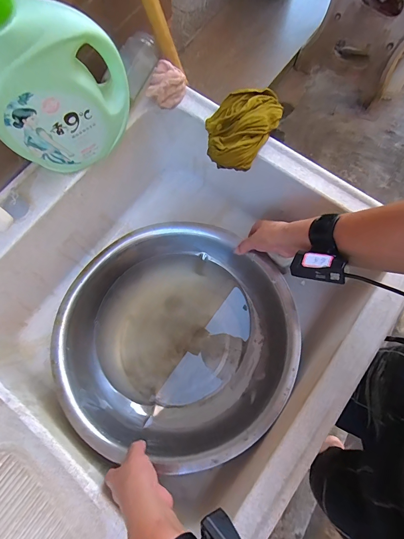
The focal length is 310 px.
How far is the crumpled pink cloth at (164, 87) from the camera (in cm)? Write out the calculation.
Edge pixels: (179, 69), (156, 104)
True size ≈ 7.3 cm
Size in pixels = √((179 − 156)² + (104 − 69)²) = 42 px
Depth = focal length × true size / size in pixels = 310 × 7.3 / 42 = 53.9 cm
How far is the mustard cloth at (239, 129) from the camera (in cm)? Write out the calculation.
Edge pixels: (245, 89), (245, 171)
True size ≈ 13.1 cm
Size in pixels = 171 − 89 = 82 px
Depth = focal length × true size / size in pixels = 310 × 13.1 / 82 = 49.5 cm
